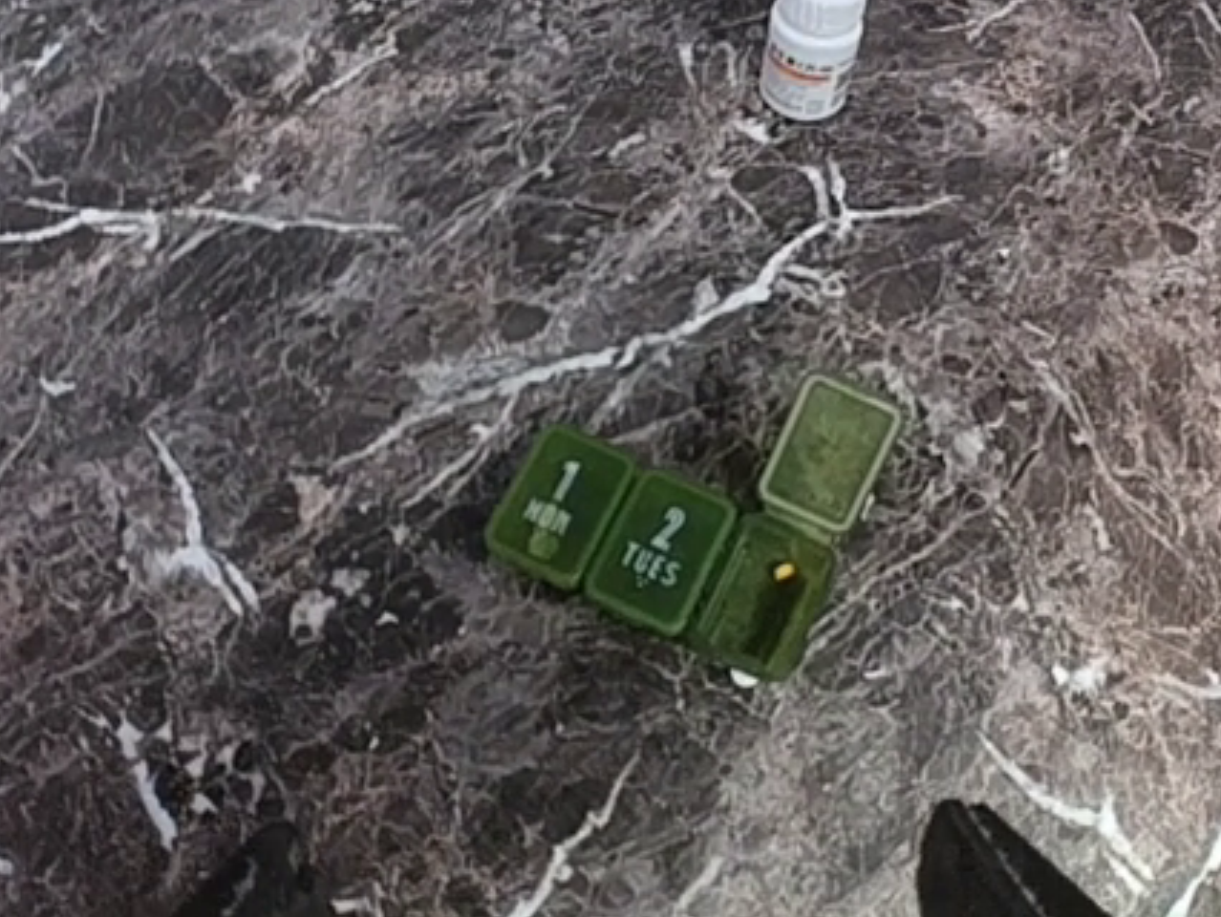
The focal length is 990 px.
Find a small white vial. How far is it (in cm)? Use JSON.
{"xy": [818, 15], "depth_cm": 30.8}
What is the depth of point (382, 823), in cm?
23.5
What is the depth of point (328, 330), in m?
0.308
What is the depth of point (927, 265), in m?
0.322
